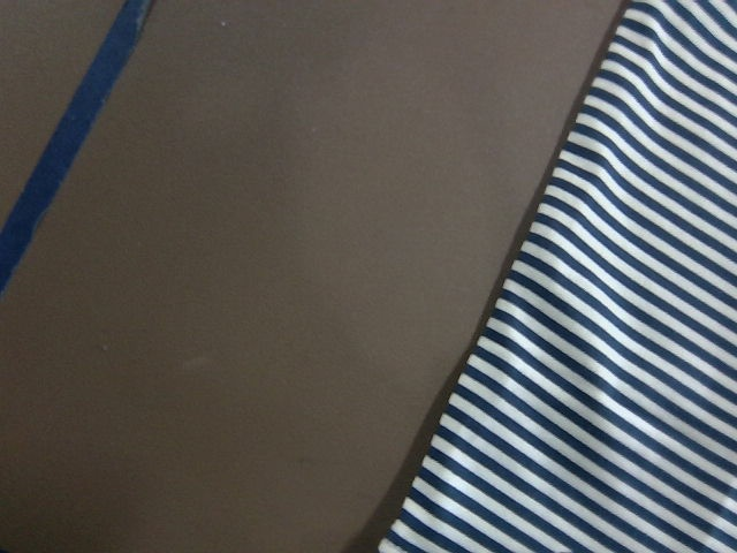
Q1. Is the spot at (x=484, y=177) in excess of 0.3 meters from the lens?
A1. no

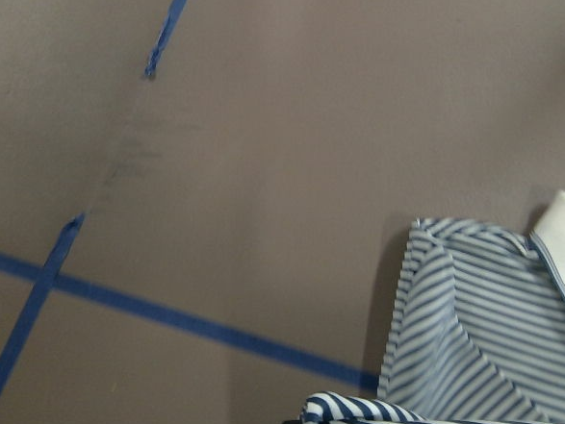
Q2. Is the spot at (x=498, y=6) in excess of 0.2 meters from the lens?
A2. yes

